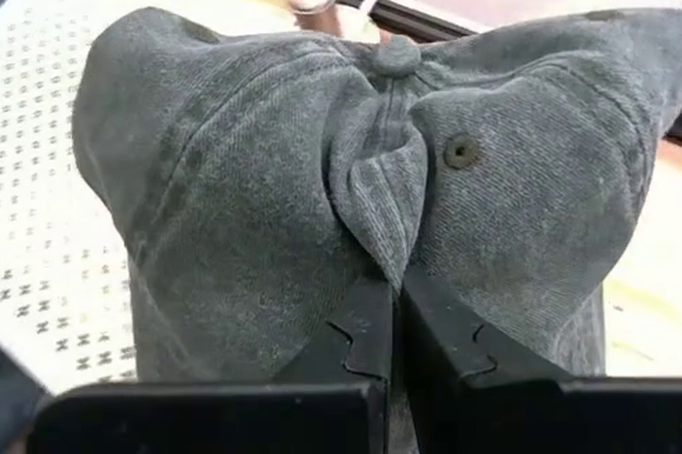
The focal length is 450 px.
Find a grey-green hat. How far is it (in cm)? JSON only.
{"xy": [374, 164], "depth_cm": 10.8}
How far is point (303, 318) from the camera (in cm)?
10.9
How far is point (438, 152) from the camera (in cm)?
11.1
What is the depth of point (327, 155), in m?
0.113
